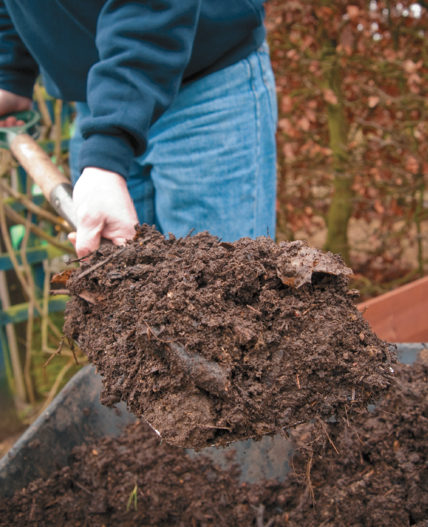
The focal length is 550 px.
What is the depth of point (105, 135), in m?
0.75
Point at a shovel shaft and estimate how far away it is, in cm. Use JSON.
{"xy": [47, 178], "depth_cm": 88.6}
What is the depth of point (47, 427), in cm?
84.5
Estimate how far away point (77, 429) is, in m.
0.89
